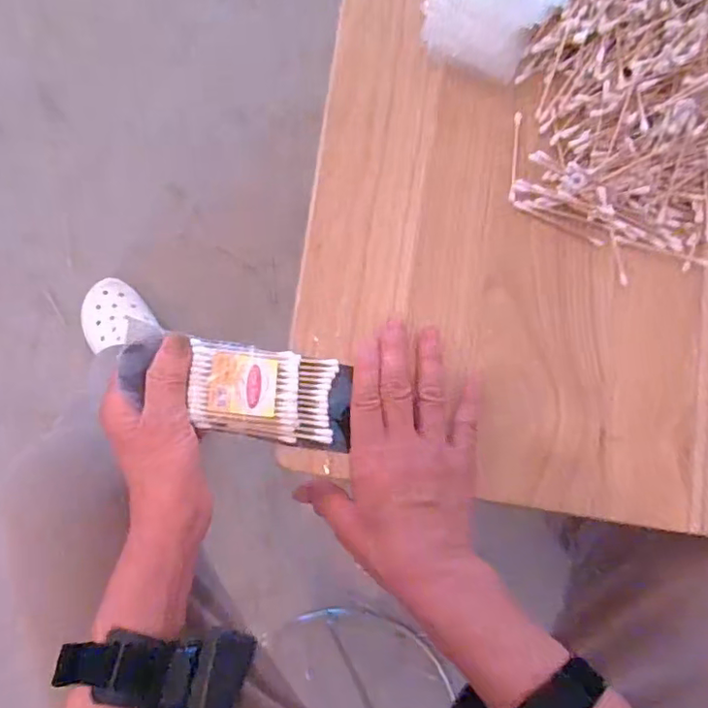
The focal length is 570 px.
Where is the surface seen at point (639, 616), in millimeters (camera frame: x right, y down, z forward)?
(227, 213, 476)

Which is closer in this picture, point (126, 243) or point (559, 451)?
point (559, 451)

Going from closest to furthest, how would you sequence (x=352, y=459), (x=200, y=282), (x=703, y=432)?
(x=352, y=459), (x=703, y=432), (x=200, y=282)

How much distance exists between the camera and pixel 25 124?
0.94m

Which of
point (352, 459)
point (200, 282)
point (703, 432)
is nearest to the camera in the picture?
point (352, 459)

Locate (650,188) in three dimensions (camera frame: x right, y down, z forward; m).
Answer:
(0.209, -0.117, 0.454)

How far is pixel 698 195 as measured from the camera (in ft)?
1.51

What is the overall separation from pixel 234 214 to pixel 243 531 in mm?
533

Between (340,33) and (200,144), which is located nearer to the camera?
(340,33)

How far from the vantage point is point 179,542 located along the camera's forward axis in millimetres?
321

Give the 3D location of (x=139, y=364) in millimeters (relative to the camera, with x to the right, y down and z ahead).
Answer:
(-140, 7, 354)

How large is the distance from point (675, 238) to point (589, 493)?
0.659ft

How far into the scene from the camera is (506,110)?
466 millimetres

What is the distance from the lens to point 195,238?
3.170 feet

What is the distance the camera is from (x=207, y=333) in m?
0.88

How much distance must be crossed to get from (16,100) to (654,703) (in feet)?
3.88

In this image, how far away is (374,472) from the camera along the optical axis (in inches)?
14.48

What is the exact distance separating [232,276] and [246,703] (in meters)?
0.69

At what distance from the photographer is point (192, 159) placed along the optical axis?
100.0 centimetres

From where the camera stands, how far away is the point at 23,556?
34.51 inches

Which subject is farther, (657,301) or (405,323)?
(657,301)

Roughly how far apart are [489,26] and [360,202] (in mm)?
155

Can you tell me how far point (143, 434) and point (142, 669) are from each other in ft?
0.43
